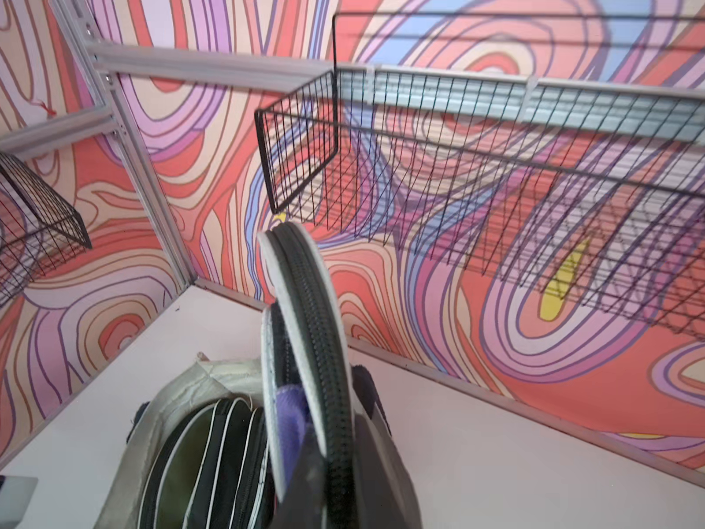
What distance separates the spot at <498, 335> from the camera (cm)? It's about 49.9 centimetres away.
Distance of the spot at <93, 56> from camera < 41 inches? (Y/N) Y
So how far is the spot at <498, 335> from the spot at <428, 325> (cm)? My estimate is 11.0 centimetres.
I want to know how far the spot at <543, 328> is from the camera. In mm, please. Close to 462 millimetres.
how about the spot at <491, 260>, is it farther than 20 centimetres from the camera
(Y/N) Y
